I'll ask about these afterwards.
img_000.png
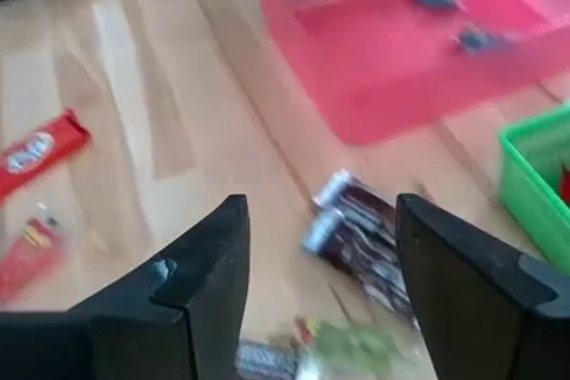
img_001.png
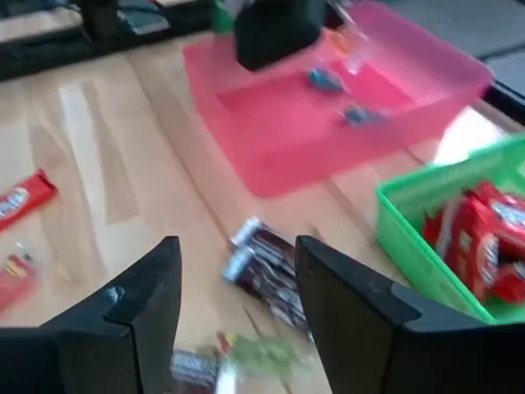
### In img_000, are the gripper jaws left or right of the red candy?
Right

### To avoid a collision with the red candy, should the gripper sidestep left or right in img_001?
Right

